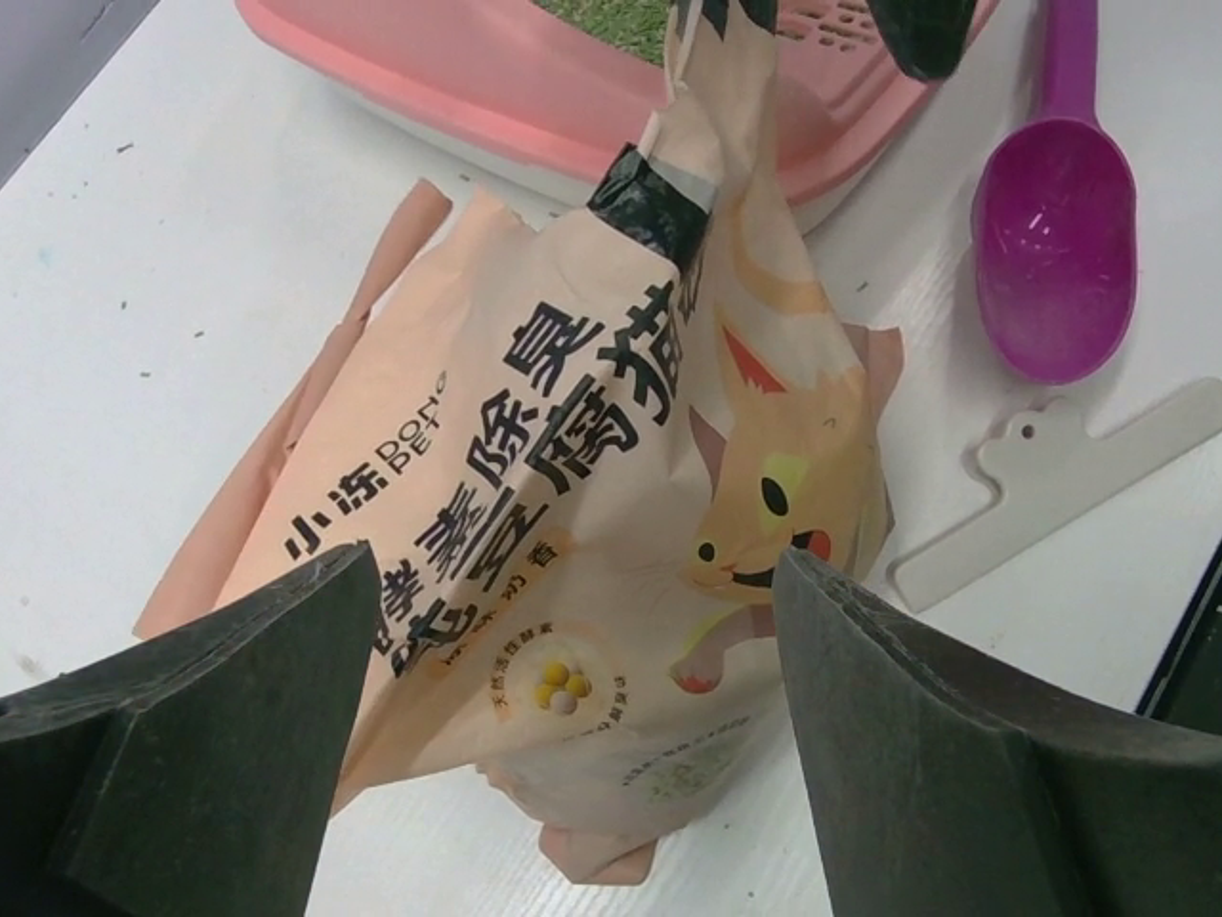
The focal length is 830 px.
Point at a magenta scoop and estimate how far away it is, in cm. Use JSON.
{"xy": [1054, 199], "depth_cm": 35.1}
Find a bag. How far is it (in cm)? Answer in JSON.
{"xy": [589, 419], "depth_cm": 19.8}
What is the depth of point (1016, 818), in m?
0.061
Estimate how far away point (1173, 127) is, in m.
0.370
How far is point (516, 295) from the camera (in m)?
0.215
